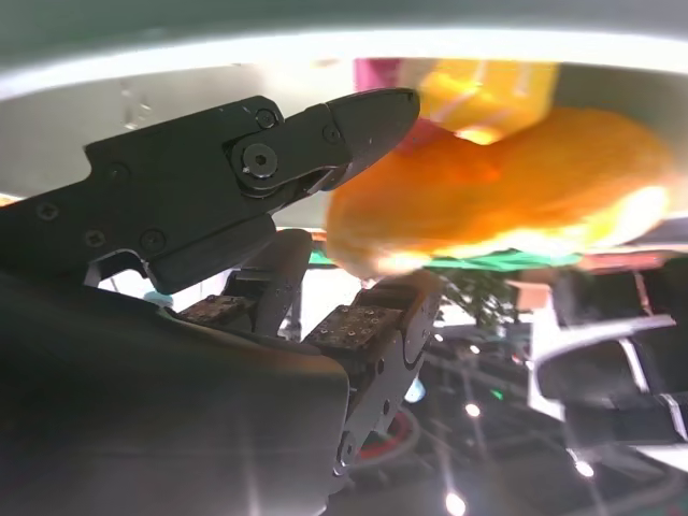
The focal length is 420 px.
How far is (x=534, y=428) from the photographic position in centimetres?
437.6

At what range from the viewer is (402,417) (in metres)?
4.996

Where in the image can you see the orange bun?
[500, 205]

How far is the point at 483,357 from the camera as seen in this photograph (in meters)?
5.520

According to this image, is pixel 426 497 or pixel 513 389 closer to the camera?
pixel 426 497

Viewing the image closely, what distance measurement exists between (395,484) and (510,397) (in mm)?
2069

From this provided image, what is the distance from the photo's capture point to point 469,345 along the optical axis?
5525 millimetres

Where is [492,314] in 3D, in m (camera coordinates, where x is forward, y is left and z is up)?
(3.890, -1.335, -0.538)

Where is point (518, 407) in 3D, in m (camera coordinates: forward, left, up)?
(4.892, -1.991, -1.781)

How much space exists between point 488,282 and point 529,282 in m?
1.808

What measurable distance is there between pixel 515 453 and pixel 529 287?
2.627 m

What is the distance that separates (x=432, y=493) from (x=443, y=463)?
47.6 cm

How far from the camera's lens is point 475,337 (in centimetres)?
553.5

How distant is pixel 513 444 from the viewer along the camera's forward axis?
410.6cm

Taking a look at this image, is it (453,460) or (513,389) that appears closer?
(453,460)

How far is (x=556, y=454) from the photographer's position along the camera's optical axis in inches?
151.47

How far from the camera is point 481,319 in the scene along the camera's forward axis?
392.5 cm
